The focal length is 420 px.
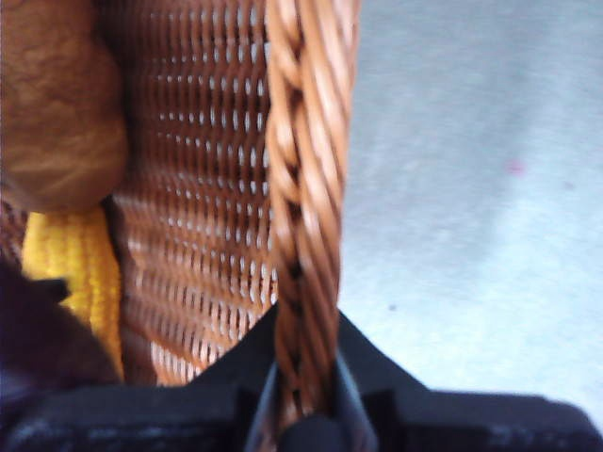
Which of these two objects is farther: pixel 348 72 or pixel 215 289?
pixel 215 289

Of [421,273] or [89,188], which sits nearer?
[89,188]

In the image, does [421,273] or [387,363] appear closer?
[387,363]

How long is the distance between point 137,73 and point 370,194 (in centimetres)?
18.3

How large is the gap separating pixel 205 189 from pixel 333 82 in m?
0.118

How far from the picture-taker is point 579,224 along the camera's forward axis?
300 millimetres

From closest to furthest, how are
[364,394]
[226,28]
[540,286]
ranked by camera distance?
1. [364,394]
2. [226,28]
3. [540,286]

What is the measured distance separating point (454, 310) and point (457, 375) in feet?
0.172

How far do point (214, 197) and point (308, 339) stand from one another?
0.109 m

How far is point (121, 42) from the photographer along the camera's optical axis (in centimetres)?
19.6

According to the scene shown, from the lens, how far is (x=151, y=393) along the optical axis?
5.7 centimetres

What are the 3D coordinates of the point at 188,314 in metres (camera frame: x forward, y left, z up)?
(0.199, 0.056, -0.042)

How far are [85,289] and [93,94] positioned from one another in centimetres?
9.0

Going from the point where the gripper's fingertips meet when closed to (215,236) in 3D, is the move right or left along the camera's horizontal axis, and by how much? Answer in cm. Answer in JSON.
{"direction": "left", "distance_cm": 4.2}

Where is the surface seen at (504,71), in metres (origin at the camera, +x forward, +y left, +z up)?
(0.293, -0.134, 0.105)

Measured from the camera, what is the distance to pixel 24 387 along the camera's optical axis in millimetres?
130

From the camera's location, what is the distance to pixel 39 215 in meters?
0.202

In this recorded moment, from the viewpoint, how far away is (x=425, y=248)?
320mm

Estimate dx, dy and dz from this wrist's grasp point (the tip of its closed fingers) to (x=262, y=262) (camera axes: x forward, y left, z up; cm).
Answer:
(4.3, 1.9, 1.0)

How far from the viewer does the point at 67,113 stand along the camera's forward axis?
7.03 inches

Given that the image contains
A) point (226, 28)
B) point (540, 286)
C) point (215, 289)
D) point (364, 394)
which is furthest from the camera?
point (540, 286)

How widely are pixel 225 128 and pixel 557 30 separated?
0.244 metres

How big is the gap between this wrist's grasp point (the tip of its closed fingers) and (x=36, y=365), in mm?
91

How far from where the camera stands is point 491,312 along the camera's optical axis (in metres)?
0.319

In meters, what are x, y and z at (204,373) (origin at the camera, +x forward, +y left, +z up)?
(0.083, 0.020, -0.029)

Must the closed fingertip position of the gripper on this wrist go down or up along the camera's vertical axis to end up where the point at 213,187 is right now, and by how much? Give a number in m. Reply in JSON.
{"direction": "up", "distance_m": 0.042}

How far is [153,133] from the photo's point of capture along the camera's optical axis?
0.639ft
